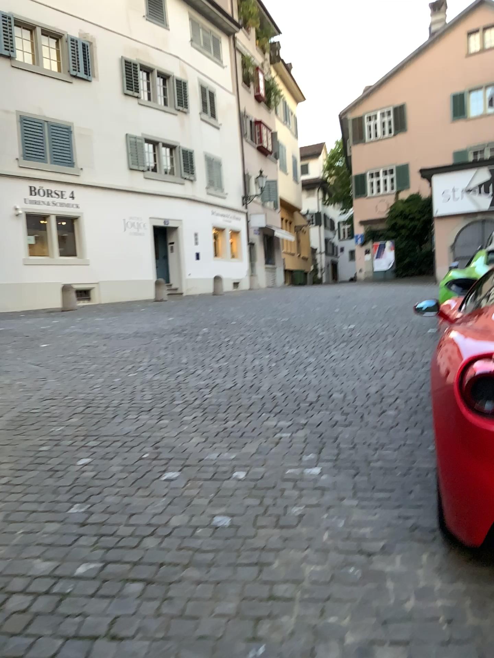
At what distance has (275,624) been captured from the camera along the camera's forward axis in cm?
196

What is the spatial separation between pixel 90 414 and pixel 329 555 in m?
3.03

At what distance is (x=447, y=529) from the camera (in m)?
2.19

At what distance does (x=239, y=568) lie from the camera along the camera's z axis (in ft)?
7.64

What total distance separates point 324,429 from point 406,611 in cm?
213

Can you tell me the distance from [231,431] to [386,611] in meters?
2.29

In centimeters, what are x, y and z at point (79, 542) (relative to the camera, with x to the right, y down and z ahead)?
(-79, 105, 262)

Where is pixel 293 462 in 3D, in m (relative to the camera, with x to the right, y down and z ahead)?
(0.30, 0.89, 3.47)

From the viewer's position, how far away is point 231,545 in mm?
2518

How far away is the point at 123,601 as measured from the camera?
215 cm

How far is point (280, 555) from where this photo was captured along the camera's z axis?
7.89 feet

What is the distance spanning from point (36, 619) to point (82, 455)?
5.95ft

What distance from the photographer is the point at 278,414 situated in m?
4.56

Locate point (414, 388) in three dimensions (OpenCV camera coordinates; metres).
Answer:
(1.52, 0.60, 4.96)

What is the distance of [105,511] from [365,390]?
110 inches

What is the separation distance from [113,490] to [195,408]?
170 cm

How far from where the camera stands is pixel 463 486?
1950 mm

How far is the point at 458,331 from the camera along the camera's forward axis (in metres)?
2.22
